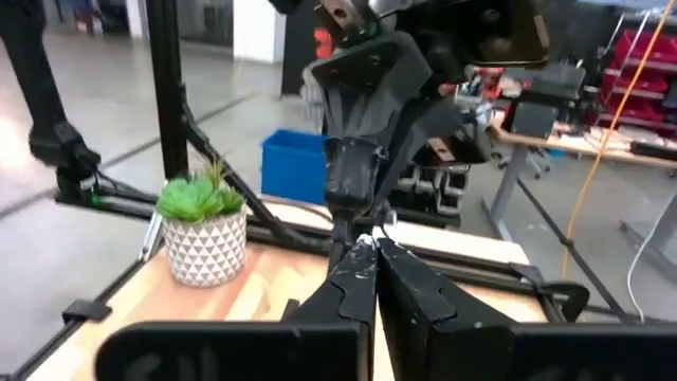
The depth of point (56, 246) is 174 cm.
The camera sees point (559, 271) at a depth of 213 cm.
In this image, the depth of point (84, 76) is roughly 423 cm.
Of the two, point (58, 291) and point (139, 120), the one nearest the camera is point (58, 291).
